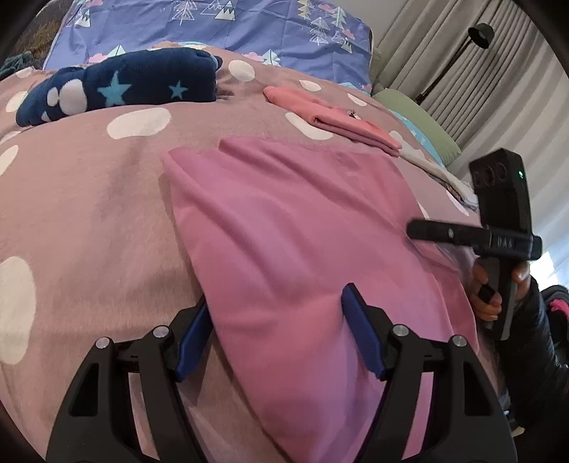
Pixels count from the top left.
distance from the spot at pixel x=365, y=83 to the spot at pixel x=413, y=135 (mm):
435
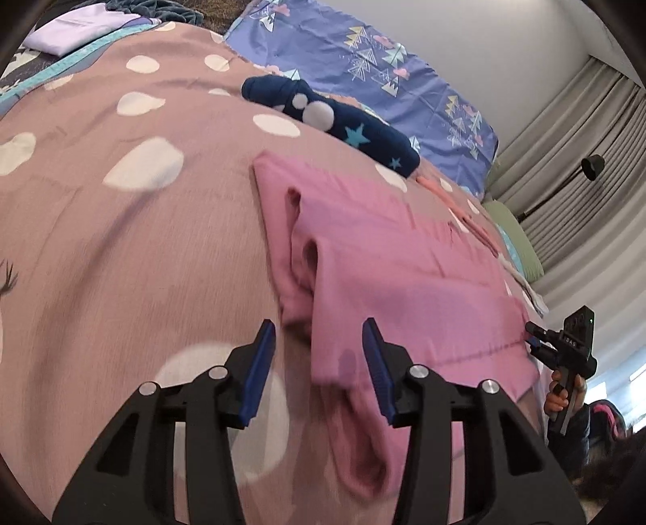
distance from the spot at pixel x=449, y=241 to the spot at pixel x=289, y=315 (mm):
312
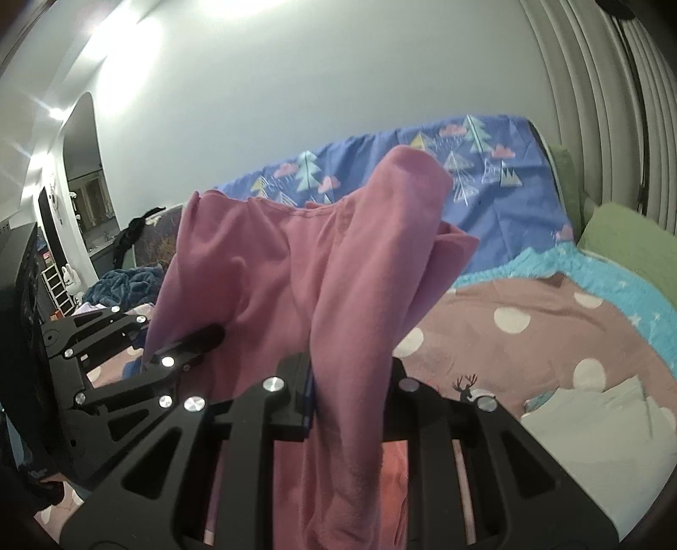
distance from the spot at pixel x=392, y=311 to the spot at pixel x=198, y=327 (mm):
137
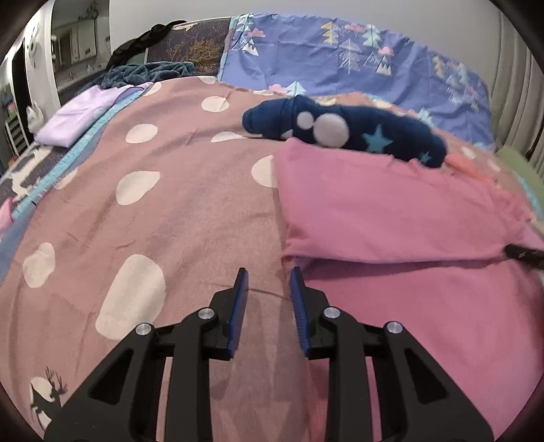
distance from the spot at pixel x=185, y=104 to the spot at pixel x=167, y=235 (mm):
397
